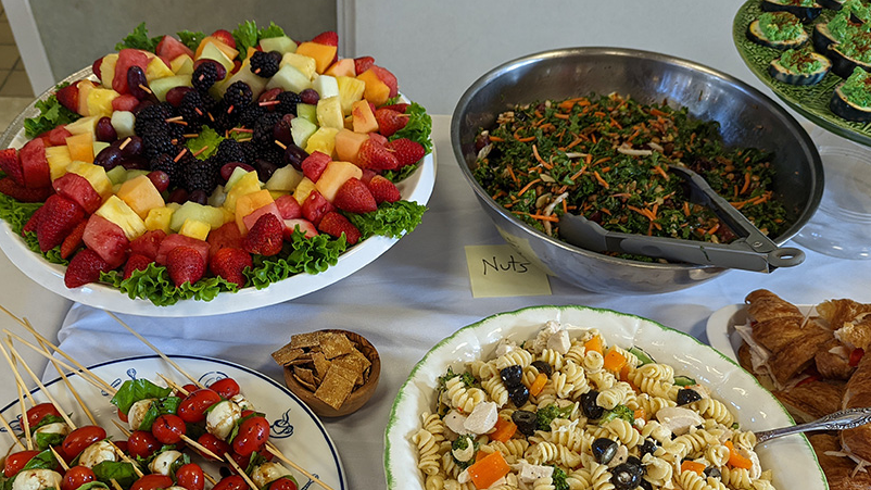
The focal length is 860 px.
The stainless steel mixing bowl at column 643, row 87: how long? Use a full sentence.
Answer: End to end, the stainless steel mixing bowl at column 643, row 87 spans about 36.9 centimetres.
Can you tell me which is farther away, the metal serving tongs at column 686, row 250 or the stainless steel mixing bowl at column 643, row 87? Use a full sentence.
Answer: Depth comparison of the metal serving tongs at column 686, row 250 and the stainless steel mixing bowl at column 643, row 87: the farther is the stainless steel mixing bowl.
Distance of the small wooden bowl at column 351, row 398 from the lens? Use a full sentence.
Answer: The depth at the small wooden bowl at column 351, row 398 is 68.7 centimetres.
